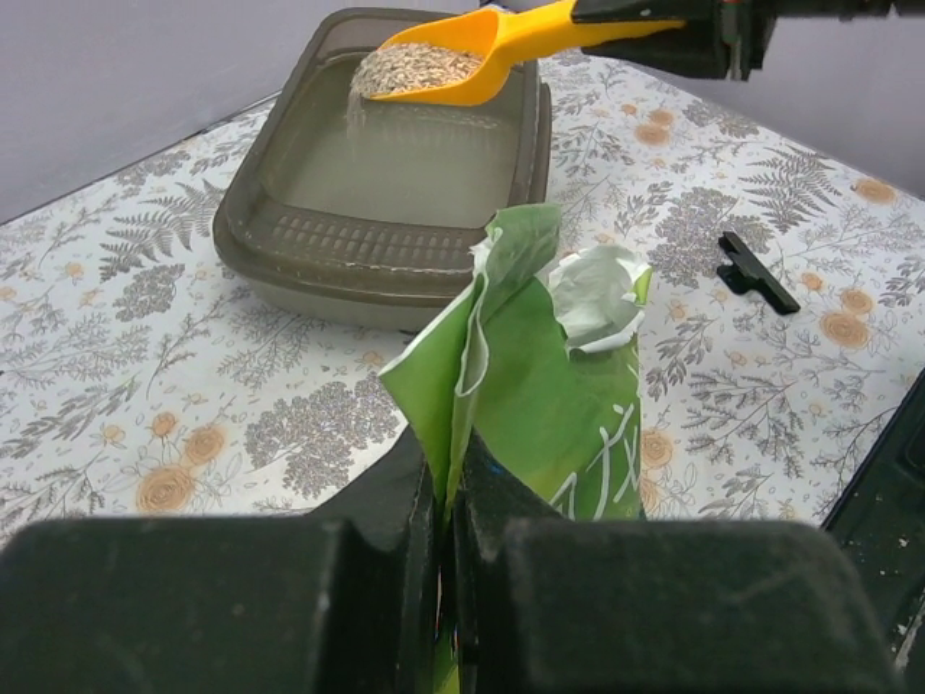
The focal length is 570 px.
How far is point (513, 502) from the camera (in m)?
0.085
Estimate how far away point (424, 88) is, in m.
0.386
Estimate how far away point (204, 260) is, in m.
0.528
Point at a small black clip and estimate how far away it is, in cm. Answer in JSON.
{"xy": [756, 271], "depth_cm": 51.2}
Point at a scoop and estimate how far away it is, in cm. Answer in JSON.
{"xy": [477, 51], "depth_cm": 38.4}
